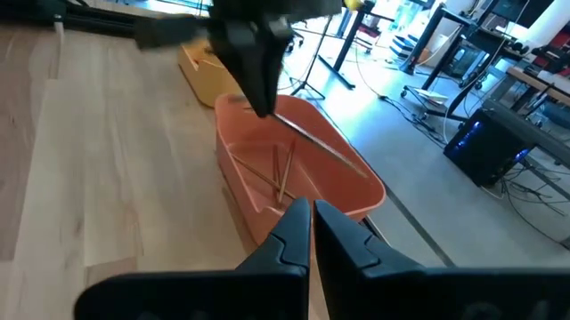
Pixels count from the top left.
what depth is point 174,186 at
0.32 meters
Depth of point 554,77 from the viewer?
2.37 meters
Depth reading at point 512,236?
2.06 meters
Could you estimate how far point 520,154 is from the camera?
2.25 meters
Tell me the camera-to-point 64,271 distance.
0.23 meters
